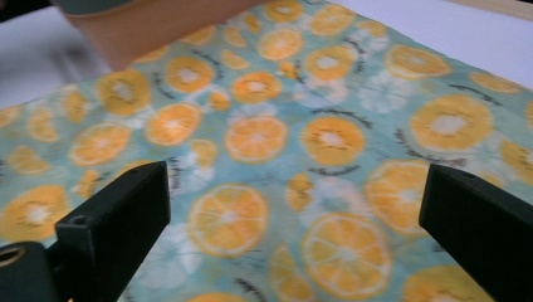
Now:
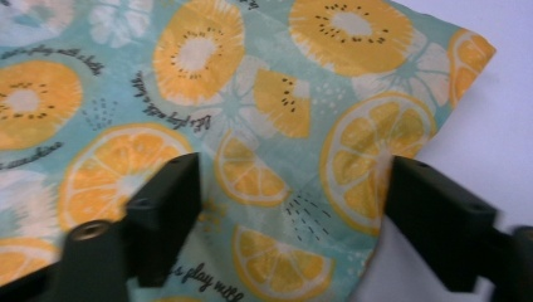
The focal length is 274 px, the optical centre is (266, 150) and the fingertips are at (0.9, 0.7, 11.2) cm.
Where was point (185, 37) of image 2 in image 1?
[437, 114]
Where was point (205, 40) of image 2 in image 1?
[456, 118]
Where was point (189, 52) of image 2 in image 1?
[441, 122]
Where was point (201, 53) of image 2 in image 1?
[452, 124]
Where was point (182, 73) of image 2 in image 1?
[436, 134]
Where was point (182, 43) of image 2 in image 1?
[435, 117]
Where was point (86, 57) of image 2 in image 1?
[359, 117]
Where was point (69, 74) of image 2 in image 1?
[353, 127]
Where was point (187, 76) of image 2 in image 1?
[441, 135]
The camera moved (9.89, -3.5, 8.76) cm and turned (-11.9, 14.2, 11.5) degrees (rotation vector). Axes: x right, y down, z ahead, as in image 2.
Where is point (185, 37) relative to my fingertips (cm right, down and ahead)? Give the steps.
Same point in image 1: (437, 114)
Lens distortion: small
Without the rotation = (437, 114) rotated by (11.9, -14.2, -11.5) degrees = (346, 35)
Parallax in x = 346 - 185 = 161 px
Pixels from centre = 346 - 266 = 80 px
Depth = (focal length * move right - pixels from centre * move ahead) / parallax = (274 * 9.89 - 80 * 8.76) / 161 = (2709.86 - 700.8) / 161 = 2009.06 / 161 = 12.5 cm
Right of the camera = (x - centre x) * depth / focal length = (185 - 266) * 12.5 / 274 = -3.7 cm
Down from the camera = (y - centre y) * depth / focal length = (37 - 150) * 12.5 / 274 = -5.2 cm
From the fingertips = (right, down, depth) - fingertips = (-3.7, -5.2, 12.5) - (0.9, 0.7, 11.2) = (-4.6, -5.9, 1.3) cm
Is that point where the fingertips would close? no
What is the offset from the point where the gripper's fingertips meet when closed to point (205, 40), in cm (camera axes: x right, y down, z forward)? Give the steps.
Same point in image 1: (456, 118)
Lens distortion: small
Without the rotation = (456, 118) rotated by (11.9, -14.2, -11.5) degrees = (362, 37)
Parallax in x = 362 - 205 = 157 px
Pixels from centre = 362 - 266 = 96 px
Depth = (focal length * move right - pixels from centre * move ahead) / parallax = (274 * 9.89 - 96 * 8.76) / 157 = (2709.86 - 840.96) / 157 = 1868.9 / 157 = 11.9 cm
Right of the camera = (x - centre x) * depth / focal length = (205 - 266) * 11.9 / 274 = -2.6 cm
Down from the camera = (y - centre y) * depth / focal length = (40 - 150) * 11.9 / 274 = -4.8 cm
From the fingertips = (right, down, depth) - fingertips = (-2.6, -4.8, 11.9) - (0.9, 0.7, 11.2) = (-3.5, -5.5, 0.7) cm
Is that point where the fingertips would close? no
